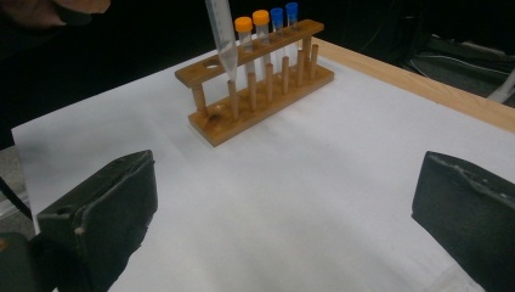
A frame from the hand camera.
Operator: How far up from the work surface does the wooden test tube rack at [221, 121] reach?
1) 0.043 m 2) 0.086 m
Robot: 2
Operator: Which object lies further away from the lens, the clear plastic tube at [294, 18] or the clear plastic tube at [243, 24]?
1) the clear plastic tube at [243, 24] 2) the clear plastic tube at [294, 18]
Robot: 2
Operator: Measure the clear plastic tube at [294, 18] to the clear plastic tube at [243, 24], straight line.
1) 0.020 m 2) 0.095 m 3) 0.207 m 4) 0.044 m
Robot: 2
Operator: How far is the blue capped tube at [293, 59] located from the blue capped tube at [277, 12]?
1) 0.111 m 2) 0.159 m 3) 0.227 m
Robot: 2
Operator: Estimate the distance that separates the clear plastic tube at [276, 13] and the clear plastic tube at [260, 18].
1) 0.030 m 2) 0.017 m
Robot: 1
